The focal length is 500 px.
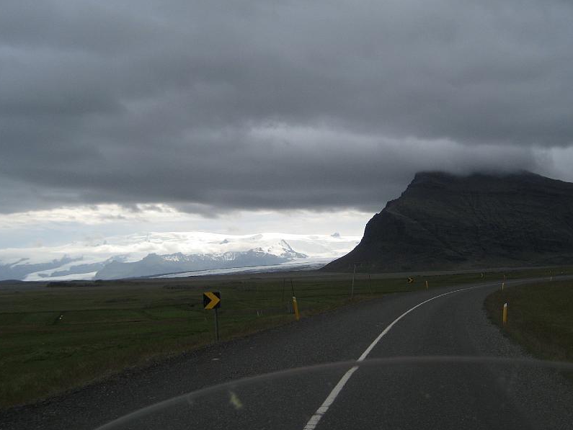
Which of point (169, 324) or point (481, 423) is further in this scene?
point (169, 324)

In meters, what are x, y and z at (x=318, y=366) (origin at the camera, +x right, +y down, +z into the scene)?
(0.75, 3.58, 11.74)

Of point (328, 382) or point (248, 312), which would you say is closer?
point (328, 382)

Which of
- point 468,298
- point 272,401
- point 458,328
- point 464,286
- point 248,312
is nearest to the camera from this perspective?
point 272,401

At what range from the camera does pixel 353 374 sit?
10.7m

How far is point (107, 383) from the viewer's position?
434 inches

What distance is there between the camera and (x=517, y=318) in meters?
24.1

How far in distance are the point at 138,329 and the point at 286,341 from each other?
82.1 feet

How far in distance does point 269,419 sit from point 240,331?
13.4 metres

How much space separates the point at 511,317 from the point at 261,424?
2092 centimetres

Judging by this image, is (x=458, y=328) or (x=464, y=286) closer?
(x=458, y=328)

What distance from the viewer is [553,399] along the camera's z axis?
27.4 feet

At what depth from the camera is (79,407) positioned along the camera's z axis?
29.4ft

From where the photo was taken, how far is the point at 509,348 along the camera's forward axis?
1404cm

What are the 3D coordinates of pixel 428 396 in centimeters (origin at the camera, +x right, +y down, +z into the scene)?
(246, 316, 864)

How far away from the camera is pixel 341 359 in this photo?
12814 mm

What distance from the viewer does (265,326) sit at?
22328mm

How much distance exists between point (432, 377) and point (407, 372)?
743 mm

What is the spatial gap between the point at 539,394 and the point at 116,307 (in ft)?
245

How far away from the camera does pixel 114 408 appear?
8715 millimetres

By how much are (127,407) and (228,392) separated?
1.82 metres

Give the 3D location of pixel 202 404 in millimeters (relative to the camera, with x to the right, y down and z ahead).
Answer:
(-1453, 3279, 8641)

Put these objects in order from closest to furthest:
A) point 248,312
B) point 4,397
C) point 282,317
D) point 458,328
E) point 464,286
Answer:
1. point 4,397
2. point 458,328
3. point 282,317
4. point 248,312
5. point 464,286
